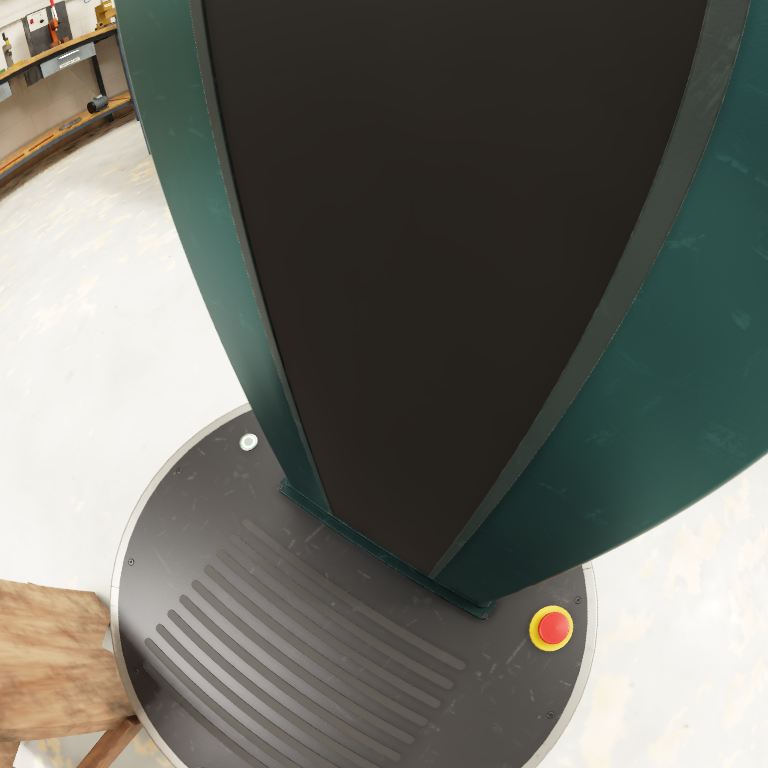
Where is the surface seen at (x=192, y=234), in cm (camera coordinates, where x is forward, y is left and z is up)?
(14.9, 8.2, 6.4)

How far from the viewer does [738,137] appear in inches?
1.36

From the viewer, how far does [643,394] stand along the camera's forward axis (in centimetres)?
8.0

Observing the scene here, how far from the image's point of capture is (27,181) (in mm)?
1883

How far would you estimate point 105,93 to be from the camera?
2306mm

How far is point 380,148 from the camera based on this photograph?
7.5 cm

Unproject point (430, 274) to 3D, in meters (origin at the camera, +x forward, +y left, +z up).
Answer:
(0.095, -0.011, 0.027)

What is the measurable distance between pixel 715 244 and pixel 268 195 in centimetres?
11.2

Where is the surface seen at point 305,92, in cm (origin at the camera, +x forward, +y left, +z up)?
(7.3, 1.8, 6.6)

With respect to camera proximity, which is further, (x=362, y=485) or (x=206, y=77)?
(x=362, y=485)

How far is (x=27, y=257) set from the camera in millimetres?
1181

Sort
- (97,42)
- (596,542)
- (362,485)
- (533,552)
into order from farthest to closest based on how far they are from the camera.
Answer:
1. (97,42)
2. (362,485)
3. (533,552)
4. (596,542)

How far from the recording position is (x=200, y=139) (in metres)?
0.10

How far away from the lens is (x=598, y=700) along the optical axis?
43.4 centimetres

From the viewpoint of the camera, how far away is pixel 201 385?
2.600ft

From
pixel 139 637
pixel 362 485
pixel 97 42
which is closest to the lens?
pixel 362 485

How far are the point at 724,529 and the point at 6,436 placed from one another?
5.562 ft

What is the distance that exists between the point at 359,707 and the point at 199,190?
1.308 feet

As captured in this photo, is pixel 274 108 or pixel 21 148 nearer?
pixel 274 108

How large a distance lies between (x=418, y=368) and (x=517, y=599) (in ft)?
1.08

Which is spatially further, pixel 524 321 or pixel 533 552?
pixel 533 552

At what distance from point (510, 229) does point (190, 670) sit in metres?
0.44

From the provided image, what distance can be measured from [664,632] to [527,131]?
79.9 cm
